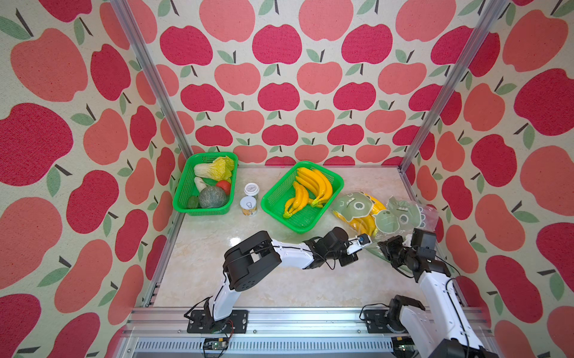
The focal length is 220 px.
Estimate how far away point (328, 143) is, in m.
1.171
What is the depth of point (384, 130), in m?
1.103
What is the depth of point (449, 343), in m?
0.409
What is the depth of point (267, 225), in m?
1.005
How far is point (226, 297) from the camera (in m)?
0.561
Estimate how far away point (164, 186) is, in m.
0.973
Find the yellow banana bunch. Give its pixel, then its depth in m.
(317, 182), 1.043 m
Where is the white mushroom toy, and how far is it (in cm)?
(200, 184), 110.1 cm
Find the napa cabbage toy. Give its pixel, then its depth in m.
(220, 169), 1.086 m
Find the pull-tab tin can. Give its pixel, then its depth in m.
(248, 204), 1.008 m
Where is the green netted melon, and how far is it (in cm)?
(210, 196), 96.1 cm
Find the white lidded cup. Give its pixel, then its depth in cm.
(250, 188), 104.7 cm
